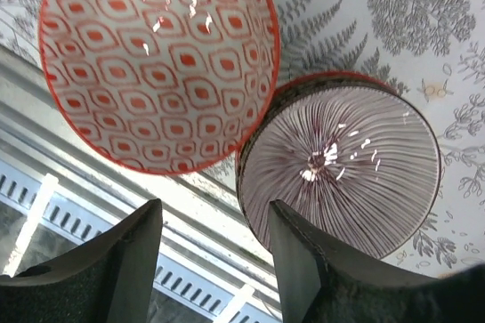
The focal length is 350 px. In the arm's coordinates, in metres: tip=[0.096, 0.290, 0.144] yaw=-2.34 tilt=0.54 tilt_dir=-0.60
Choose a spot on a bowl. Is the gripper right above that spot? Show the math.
Bowl: at (158, 37)
Going straight down, the gripper lands at: (233, 129)
Gap right in the image ≈ -0.041 m
Gap up in the image ≈ 0.069 m
Image right, in the arm's axes = (cos(yaw), sin(yaw)) = (cos(-2.34), sin(-2.34)) = (-0.696, -0.718)
Image up, in the arm's axes = (-sin(yaw), cos(yaw)) = (0.718, -0.696)
Move = gap right · image right + gap up · image up = -0.041 · (-0.696, -0.718) + 0.069 · (0.718, -0.696) = (0.078, -0.019) m
Goal = tip + move = (0.096, 0.290) + (0.078, -0.019) = (0.174, 0.271) m
Distance to move = √(0.078² + (-0.019)²) = 0.080 m
Lined up (within 0.02 m)? 0.080 ≥ 0.02, so no
